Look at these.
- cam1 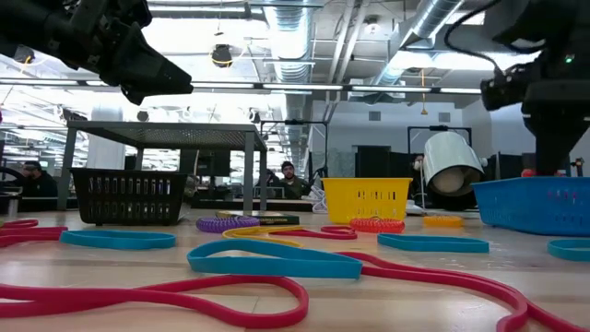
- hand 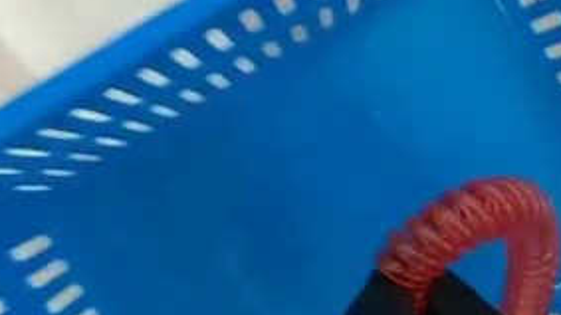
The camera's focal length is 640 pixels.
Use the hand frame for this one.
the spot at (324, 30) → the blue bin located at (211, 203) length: 5.1cm
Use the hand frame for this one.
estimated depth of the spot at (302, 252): 16.4cm
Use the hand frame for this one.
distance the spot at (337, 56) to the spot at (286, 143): 2.5cm
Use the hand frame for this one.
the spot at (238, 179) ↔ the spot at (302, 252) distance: 2.5cm
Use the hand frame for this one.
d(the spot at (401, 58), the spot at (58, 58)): 8.5cm
